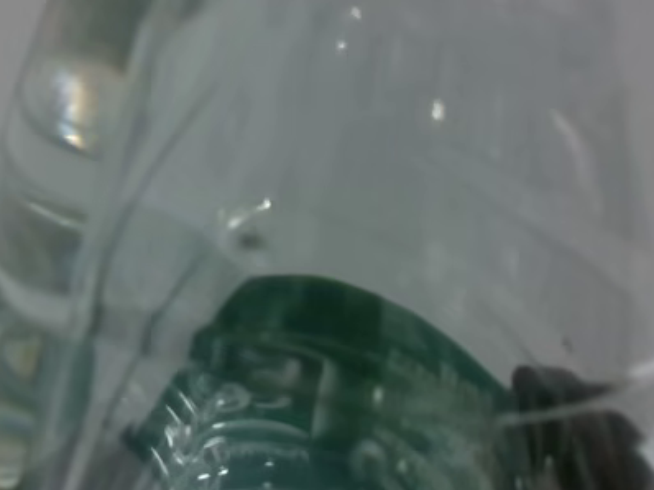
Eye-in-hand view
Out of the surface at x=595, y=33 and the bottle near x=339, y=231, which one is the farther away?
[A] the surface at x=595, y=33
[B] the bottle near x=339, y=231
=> [B] the bottle near x=339, y=231
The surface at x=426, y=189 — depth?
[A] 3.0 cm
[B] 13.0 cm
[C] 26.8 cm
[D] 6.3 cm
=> [C] 26.8 cm
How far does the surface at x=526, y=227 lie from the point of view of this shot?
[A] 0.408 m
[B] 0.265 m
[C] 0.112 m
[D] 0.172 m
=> [B] 0.265 m
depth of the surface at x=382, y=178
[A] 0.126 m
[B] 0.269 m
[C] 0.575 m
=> [B] 0.269 m
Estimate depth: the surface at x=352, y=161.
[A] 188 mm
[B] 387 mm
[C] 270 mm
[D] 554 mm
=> [C] 270 mm
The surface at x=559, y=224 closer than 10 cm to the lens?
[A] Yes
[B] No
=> [B] No
